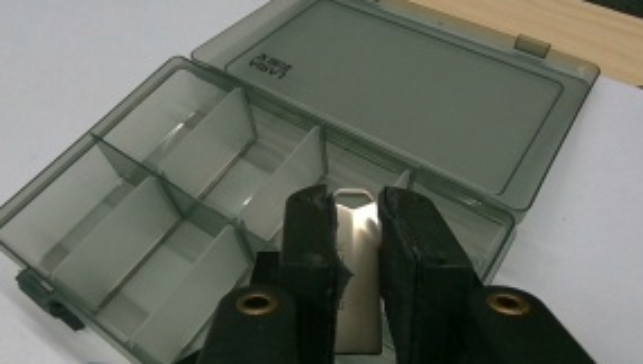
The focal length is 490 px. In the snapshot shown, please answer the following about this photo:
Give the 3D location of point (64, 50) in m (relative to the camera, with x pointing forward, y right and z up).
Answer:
(0.340, -0.180, 0.092)

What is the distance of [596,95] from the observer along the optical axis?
28.6 centimetres

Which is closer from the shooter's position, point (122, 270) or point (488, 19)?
point (122, 270)

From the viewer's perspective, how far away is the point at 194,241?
24.7 cm

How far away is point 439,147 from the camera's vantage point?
0.860ft

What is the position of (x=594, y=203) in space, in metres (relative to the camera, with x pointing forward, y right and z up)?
(0.248, 0.138, -0.011)

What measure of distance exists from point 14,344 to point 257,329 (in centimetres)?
21.7

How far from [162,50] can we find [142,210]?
0.496 feet

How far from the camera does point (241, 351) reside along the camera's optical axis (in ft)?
0.20

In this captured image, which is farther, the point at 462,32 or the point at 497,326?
the point at 462,32

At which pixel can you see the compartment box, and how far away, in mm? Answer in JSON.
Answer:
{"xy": [176, 207], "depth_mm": 244}

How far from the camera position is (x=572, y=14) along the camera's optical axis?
360mm

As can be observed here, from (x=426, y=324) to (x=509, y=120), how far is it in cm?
22.0

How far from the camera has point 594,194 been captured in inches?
9.86

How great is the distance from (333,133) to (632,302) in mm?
156

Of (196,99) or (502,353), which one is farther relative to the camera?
(196,99)

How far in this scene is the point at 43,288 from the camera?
0.20 meters

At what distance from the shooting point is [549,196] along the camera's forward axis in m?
0.25
